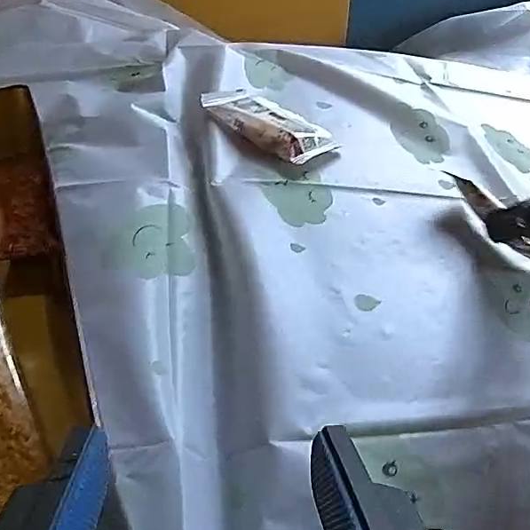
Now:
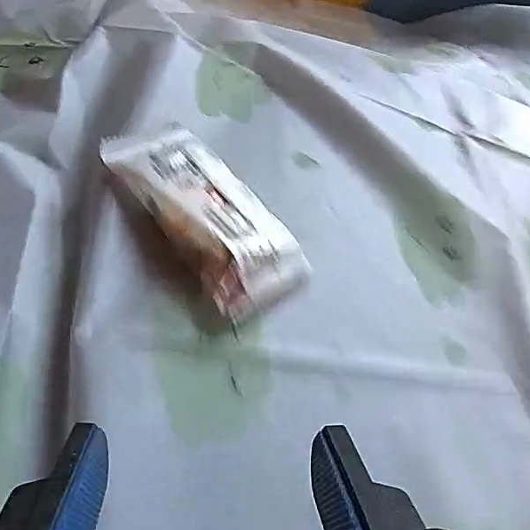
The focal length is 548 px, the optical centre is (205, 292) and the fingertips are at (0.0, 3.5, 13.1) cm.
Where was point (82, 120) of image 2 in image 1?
[181, 94]
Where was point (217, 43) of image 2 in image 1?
[250, 51]
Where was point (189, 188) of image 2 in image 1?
[260, 113]
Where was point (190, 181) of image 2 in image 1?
[260, 110]
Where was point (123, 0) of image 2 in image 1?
[181, 35]
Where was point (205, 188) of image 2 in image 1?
[269, 114]
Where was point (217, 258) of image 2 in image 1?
[287, 141]
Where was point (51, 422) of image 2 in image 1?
[207, 225]
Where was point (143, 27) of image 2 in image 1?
[203, 44]
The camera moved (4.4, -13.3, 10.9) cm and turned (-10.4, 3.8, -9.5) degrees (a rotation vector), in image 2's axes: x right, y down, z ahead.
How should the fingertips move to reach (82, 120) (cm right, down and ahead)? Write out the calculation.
In image 1: (181, 94)
Lens distortion: noticeable, but triangulation still works here
Without the rotation = (181, 94) rotated by (10.4, -3.8, 9.5) degrees = (186, -33)
Disparity in y = -33 - 120 = -153 px
Pixels from centre = -33 - 292 = -325 px
Depth = (focal length × move down - pixels from centre × move ahead) / disparity = (548 × (-13.3) - (-325) × 10.9) / (-153) = (-7288.4 - (-3542.5)) / (-153) = -3745.9 / (-153) = 24.5 cm
Right of the camera ≈ -5.8 cm
Down from the camera ≈ -8.1 cm
Offset = (right, down, depth) - fingertips = (-5.8, -8.1, 24.5) - (0.0, 3.5, 13.1) = (-5.8, -11.6, 11.4) cm
Is that point where the fingertips would close? no
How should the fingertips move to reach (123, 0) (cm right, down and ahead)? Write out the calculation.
In image 1: (181, 35)
Lens distortion: noticeable, but triangulation still works here
Without the rotation = (181, 35) rotated by (10.4, -3.8, 9.5) degrees = (196, -103)
Disparity in y = -103 - 0 = -103 px
Pixels from centre = -103 - 292 = -395 px
Depth = (focal length × move down - pixels from centre × move ahead) / disparity = (548 × (-13.3) - (-395) × 10.9) / (-103) = (-7288.4 - (-4305.5)) / (-103) = -2982.9 / (-103) = 29.0 cm
Right of the camera ≈ -4.8 cm
Down from the camera ≈ -17.4 cm
Offset = (right, down, depth) - fingertips = (-4.8, -17.4, 29.0) - (0.0, 3.5, 13.1) = (-4.8, -20.9, 15.9) cm
Is that point where the fingertips would close? no
